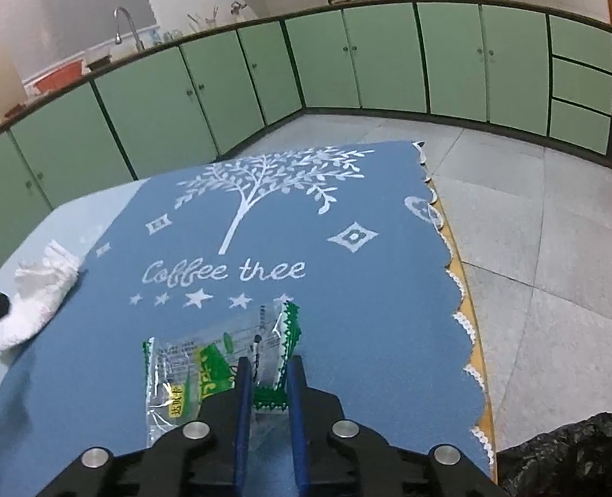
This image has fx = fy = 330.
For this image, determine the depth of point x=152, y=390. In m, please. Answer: 0.132
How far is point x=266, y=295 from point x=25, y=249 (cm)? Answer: 41.2
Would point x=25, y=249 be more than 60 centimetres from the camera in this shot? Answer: no
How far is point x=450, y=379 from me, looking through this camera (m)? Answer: 0.137
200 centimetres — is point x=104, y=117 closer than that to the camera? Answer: yes
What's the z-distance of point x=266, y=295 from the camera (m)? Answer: 0.195
